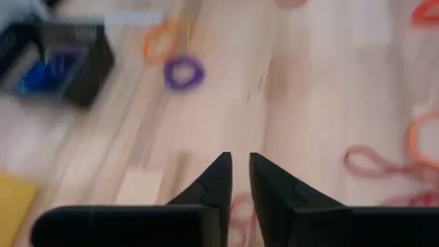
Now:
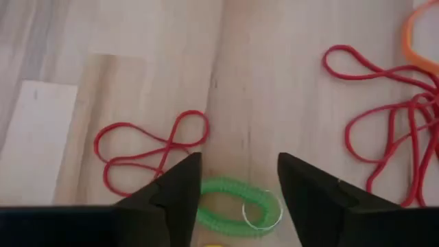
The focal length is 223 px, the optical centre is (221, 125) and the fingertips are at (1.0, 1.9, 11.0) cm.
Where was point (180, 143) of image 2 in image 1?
[236, 218]
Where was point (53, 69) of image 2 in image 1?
[148, 160]
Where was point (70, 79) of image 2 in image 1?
[158, 168]
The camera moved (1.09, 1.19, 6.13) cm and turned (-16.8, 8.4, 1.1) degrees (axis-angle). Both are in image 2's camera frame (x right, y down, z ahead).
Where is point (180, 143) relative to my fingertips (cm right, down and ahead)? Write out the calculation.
In image 1: (236, 218)
Lens distortion: small
Without the rotation = (236, 218) rotated by (16.8, -8.4, -1.1) degrees = (204, 148)
Parallax in x = 204 - 180 = 24 px
Pixels from centre = 204 - 221 = -17 px
Depth = (focal length * move right - pixels from centre * move ahead) / parallax = (223 * 1.09 - (-17) * 6.13) / 24 = (243.07 - (-104.21)) / 24 = 347.28 / 24 = 14.5 cm
Right of the camera = (x - centre x) * depth / focal length = (180 - 221) * 14.5 / 223 = -2.7 cm
Down from the camera = (y - centre y) * depth / focal length = (143 - 125) * 14.5 / 223 = 1.2 cm
From the fingertips = (right, down, depth) - fingertips = (-2.7, 1.2, 14.5) - (1.0, 1.9, 11.0) = (-3.7, -0.7, 3.5) cm
Would closing now pinch that exact spot? no
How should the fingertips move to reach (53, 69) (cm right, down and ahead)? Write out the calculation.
In image 1: (148, 160)
Lens distortion: small
Without the rotation = (148, 160) rotated by (16.8, -8.4, -1.1) degrees = (110, 96)
Parallax in x = 110 - 53 = 57 px
Pixels from centre = 110 - 221 = -111 px
Depth = (focal length * move right - pixels from centre * move ahead) / parallax = (223 * 1.09 - (-111) * 6.13) / 57 = (243.07 - (-680.43)) / 57 = 923.5 / 57 = 16.2 cm
Right of the camera ~ -12.4 cm
Down from the camera ~ -4.1 cm
From the fingertips = (right, down, depth) - fingertips = (-12.4, -4.1, 16.2) - (1.0, 1.9, 11.0) = (-13.4, -6.0, 5.2) cm
Would closing now pinch that exact spot? no
